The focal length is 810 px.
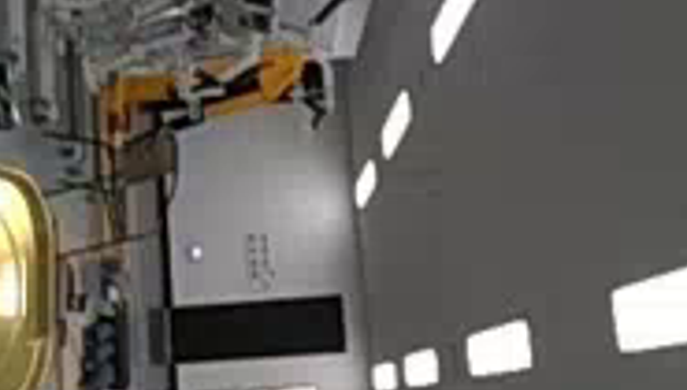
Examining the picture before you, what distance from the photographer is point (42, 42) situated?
168.88 inches

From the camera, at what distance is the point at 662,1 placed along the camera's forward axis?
3.372 metres

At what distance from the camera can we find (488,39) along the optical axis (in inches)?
209.71

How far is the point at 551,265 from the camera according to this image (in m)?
4.444

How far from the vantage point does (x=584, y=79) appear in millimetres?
4038

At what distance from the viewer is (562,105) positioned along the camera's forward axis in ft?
14.050

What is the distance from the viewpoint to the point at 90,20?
15.408 ft

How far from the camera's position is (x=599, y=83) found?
153.49 inches
